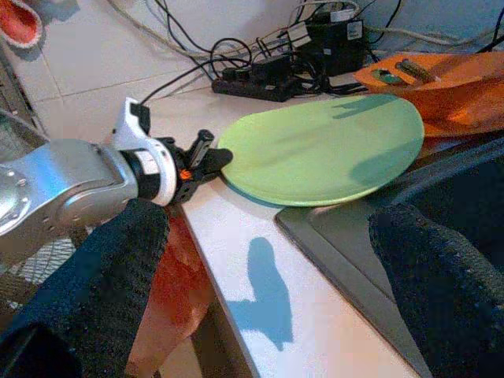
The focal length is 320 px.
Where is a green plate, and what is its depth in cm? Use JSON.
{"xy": [320, 153], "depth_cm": 35.5}
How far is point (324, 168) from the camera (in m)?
0.33
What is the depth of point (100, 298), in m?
0.06
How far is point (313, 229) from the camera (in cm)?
25.3
